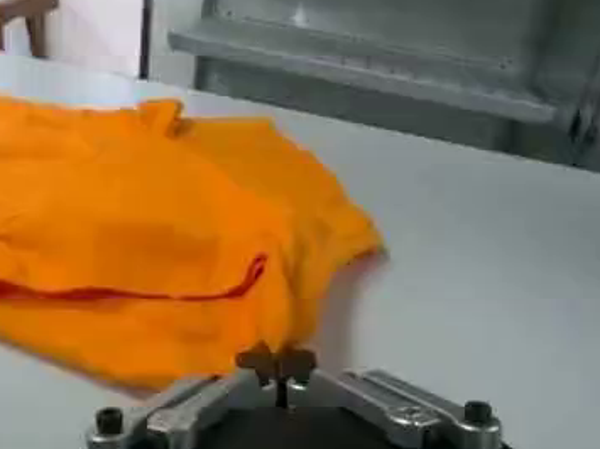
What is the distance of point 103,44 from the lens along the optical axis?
77.70 inches

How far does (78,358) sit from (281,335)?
93 mm

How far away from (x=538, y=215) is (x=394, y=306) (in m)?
0.236

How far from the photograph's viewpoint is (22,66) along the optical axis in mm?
642

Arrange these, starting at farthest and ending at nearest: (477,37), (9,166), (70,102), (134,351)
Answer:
1. (477,37)
2. (70,102)
3. (9,166)
4. (134,351)

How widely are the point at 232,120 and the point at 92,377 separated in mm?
347

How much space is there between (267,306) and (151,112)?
26.9 cm

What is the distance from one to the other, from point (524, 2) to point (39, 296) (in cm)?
156.8

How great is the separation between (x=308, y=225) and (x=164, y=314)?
0.427ft

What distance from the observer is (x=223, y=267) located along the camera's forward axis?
0.312 metres

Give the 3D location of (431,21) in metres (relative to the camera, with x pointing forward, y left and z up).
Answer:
(1.572, -0.357, 0.555)

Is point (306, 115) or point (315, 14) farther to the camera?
point (315, 14)

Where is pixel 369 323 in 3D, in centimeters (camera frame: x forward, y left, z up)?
(30.9, -3.7, -5.4)

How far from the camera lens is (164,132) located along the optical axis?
46.8cm

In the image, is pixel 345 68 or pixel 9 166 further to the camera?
pixel 345 68

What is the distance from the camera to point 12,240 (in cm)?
29.4

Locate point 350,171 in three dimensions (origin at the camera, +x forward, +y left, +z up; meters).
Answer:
(0.515, -0.045, 0.048)

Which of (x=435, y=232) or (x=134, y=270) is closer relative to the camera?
(x=134, y=270)

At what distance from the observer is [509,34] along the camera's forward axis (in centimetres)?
155.9

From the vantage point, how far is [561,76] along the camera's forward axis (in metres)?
1.339

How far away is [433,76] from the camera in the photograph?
53.67 inches

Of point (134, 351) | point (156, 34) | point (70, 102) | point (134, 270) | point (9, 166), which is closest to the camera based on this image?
point (134, 351)

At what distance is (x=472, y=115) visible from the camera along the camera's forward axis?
1.621 metres
